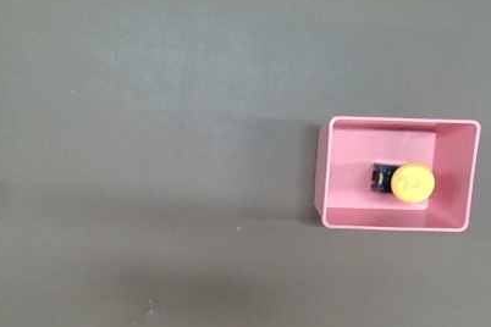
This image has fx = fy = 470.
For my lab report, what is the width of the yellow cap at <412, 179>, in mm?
~40mm.
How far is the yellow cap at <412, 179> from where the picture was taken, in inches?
~17.4in.
